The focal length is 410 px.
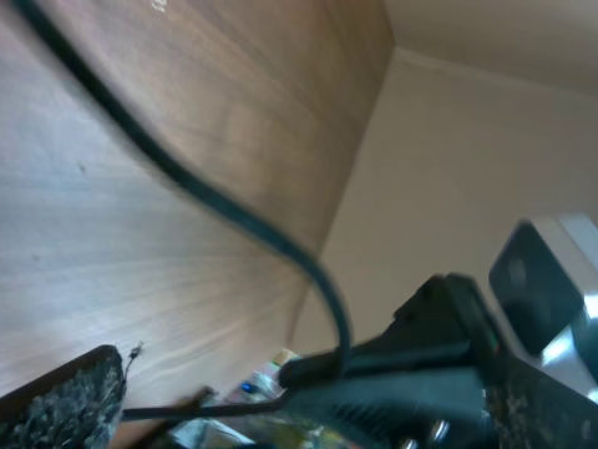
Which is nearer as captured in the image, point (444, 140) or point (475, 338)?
point (475, 338)

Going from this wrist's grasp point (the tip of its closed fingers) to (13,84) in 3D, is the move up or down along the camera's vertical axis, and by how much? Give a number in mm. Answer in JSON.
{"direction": "up", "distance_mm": 117}

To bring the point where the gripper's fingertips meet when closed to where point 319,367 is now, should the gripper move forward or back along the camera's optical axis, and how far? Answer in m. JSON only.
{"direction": "forward", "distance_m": 0.061}

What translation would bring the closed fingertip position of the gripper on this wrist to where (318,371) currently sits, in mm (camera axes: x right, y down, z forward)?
(5, 23, 61)

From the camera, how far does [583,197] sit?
2.599 ft

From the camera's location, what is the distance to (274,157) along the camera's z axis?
581mm

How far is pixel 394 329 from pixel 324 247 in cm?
81.5

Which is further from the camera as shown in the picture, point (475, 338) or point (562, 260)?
point (475, 338)

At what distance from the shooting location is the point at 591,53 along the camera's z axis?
653 mm

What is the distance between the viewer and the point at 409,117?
36.10 inches

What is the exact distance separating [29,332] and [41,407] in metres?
0.300

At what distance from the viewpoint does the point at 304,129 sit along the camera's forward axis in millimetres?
634

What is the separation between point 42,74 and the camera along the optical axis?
25.4cm

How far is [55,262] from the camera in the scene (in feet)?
1.026

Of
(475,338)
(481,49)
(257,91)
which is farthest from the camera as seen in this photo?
(481,49)

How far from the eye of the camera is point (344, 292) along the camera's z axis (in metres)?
0.970

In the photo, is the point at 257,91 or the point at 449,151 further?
the point at 449,151

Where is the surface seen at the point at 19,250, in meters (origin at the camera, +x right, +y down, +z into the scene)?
(-0.192, 0.018, 0.282)

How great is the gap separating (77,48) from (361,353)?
261 millimetres

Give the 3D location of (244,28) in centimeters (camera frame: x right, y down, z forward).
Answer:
(-5.5, -20.1, 41.5)

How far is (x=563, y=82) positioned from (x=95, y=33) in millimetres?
861

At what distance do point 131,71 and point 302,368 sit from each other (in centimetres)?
26.5

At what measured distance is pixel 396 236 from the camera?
927 millimetres

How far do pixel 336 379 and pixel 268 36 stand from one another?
0.410m

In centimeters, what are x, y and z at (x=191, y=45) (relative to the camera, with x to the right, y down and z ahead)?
(-9.4, -15.7, 35.7)

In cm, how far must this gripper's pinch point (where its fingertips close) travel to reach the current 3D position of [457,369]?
9.0

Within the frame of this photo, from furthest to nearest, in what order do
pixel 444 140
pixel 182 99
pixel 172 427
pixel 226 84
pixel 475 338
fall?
pixel 444 140 → pixel 172 427 → pixel 226 84 → pixel 182 99 → pixel 475 338
